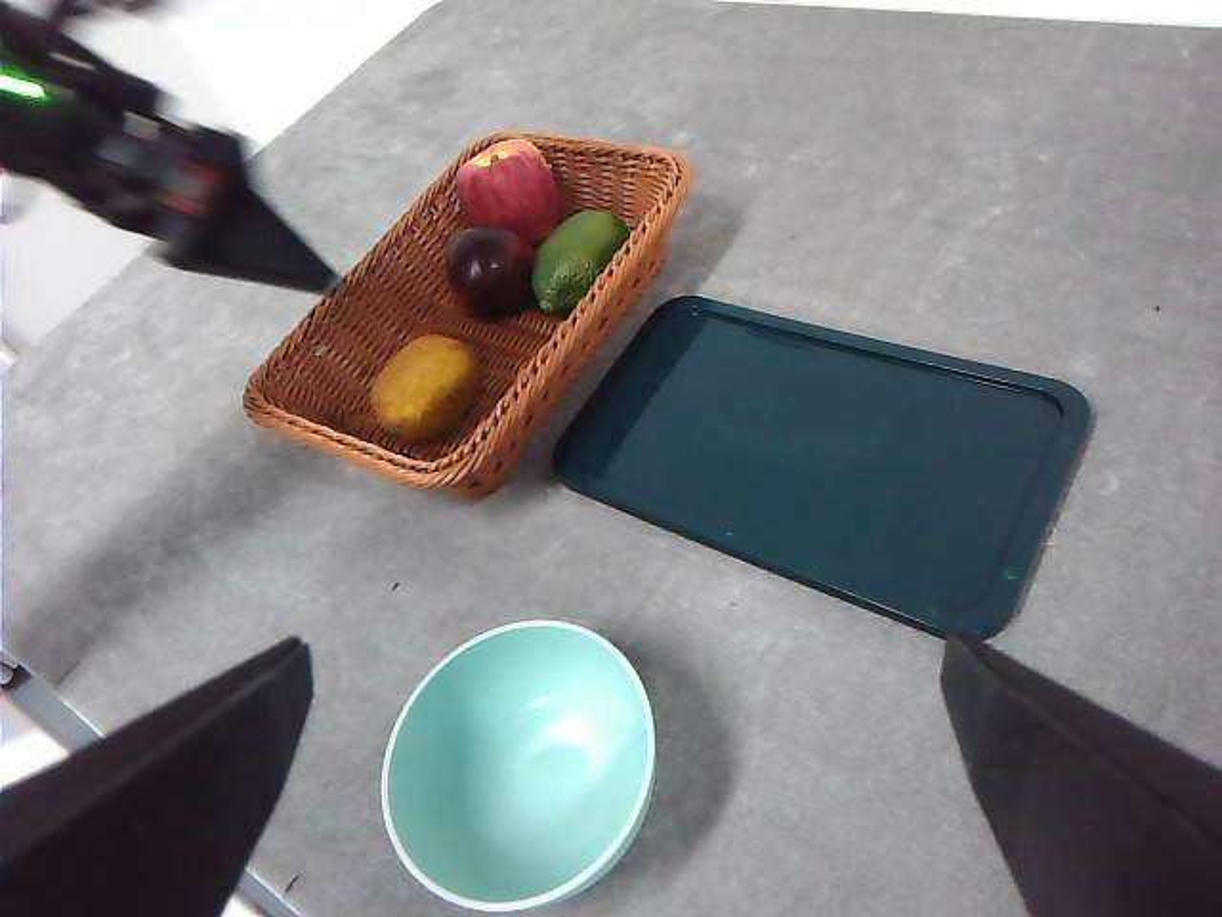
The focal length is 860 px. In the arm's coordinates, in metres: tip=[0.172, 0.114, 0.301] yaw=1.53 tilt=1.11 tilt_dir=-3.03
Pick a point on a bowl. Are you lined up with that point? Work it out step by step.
Bowl: pixel (520, 749)
Where the gripper would land if lowered vertically: below the image
Error right in the image: about -0.130 m
Error up in the image: about 0.106 m
Image right, in the arm's axes = (cos(yaw), sin(yaw)) = (cos(1.53), sin(1.53)) = (0.041, 0.999)
Image up, in the arm's axes = (-sin(yaw), cos(yaw)) = (-0.999, 0.041)
Move = error right * image right + error up * image up = -0.130 * (0.041, 0.999) + 0.106 * (-0.999, 0.041) = (-0.111, -0.126) m
Goal = tip + move = (0.172, 0.114) + (-0.111, -0.126) = (0.061, -0.012) m
Distance to move = sqrt((-0.111)^2 + (-0.126)^2) = 0.168 m
Lined up (within 0.02 m)? 0.168 >= 0.02, so no
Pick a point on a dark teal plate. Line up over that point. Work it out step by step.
Dark teal plate: pixel (892, 476)
Where the gripper would land if lowered vertically: below the image
Error right in the image: about 0.067 m
Error up in the image: about 0.234 m
Image right, in the arm's axes = (cos(yaw), sin(yaw)) = (cos(1.53), sin(1.53)) = (0.041, 0.999)
Image up, in the arm's axes = (-sin(yaw), cos(yaw)) = (-0.999, 0.041)
Move = error right * image right + error up * image up = 0.067 * (0.041, 0.999) + 0.234 * (-0.999, 0.041) = (-0.231, 0.077) m
Goal = tip + move = (0.172, 0.114) + (-0.231, 0.077) = (-0.059, 0.191) m
Distance to move = sqrt((-0.231)^2 + 0.077^2) = 0.243 m
Lined up already (within 0.02 m)? 0.243 >= 0.02, so no
